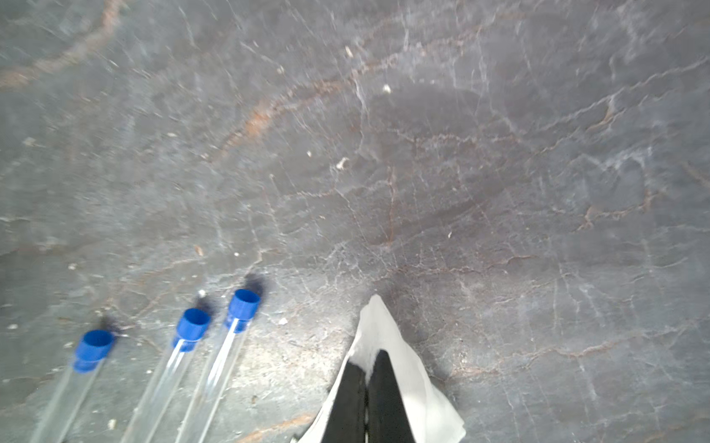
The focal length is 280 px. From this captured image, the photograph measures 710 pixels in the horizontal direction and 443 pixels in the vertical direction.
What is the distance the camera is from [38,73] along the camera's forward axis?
0.611 ft

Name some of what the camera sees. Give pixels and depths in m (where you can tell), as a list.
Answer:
- grey table (536, 146): 0.154 m
- white cloth (408, 392)

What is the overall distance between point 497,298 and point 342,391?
0.123 metres

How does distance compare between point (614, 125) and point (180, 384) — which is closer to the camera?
point (614, 125)

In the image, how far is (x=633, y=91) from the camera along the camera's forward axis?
14.7 centimetres

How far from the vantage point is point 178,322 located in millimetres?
183

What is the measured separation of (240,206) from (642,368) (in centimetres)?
24.6

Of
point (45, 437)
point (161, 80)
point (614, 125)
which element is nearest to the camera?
point (614, 125)

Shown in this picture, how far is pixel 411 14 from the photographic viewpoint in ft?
0.520

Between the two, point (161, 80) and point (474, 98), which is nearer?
point (474, 98)

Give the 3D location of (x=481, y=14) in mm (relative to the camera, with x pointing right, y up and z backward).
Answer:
(71, 108, -154)

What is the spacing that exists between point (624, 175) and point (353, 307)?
16.6 cm

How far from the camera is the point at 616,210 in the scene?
0.496ft

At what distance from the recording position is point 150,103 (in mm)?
179

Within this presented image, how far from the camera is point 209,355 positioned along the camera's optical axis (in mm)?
181

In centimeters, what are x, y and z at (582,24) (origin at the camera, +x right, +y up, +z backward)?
(12.4, 10.1, -14.9)

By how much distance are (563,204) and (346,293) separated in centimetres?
13.2

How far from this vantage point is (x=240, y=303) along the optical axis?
162mm
